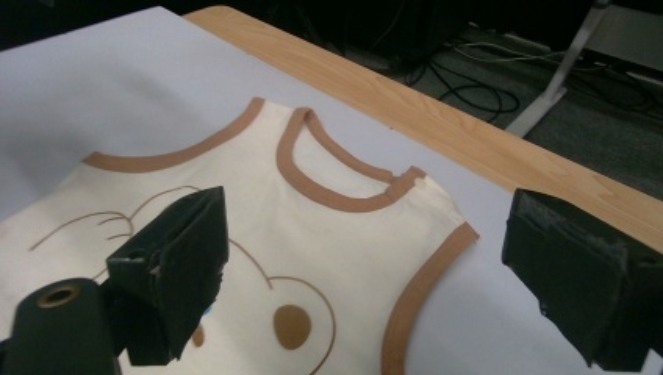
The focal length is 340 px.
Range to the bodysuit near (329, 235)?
Looks like 8.6 in.
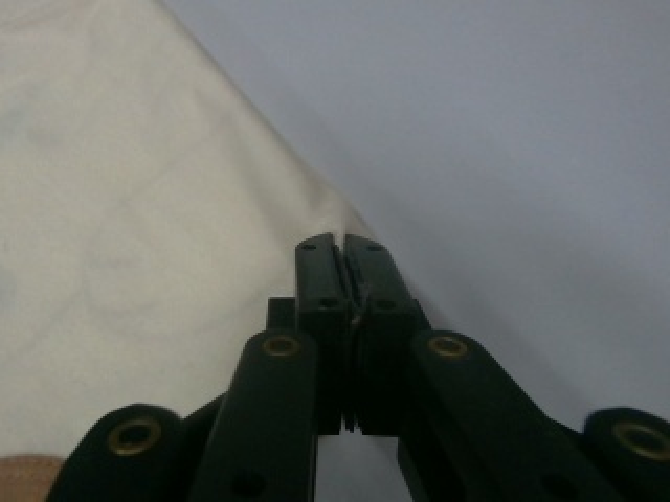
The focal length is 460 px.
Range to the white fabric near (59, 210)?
Looks like 4.9 in.
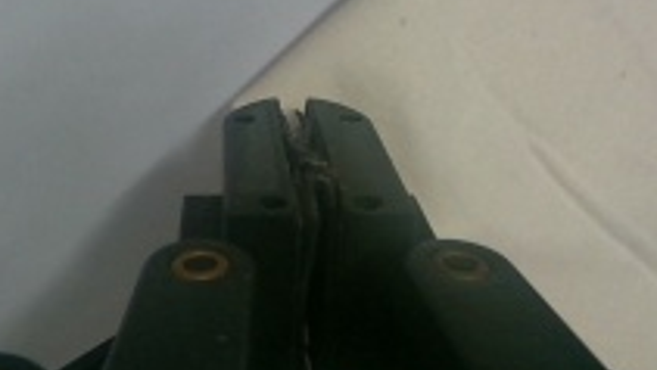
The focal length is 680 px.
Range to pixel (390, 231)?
Looks like 3.1 in.
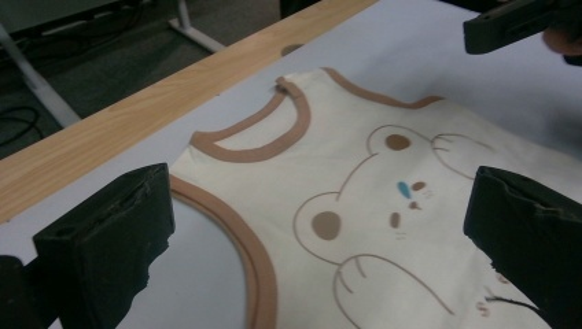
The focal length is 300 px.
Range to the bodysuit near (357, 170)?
Looks like 9.8 in.
